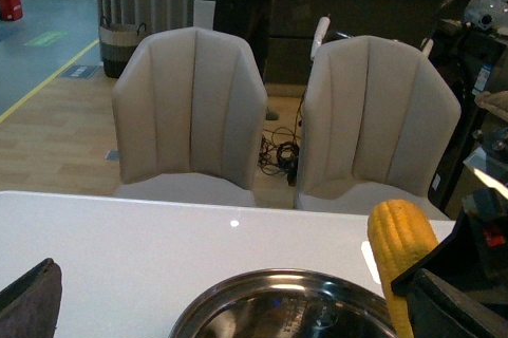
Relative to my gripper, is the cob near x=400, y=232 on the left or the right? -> right
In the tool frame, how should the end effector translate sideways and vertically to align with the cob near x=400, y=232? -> right by 5.4 inches and down by 4.1 inches
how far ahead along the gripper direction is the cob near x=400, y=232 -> 6.4 inches
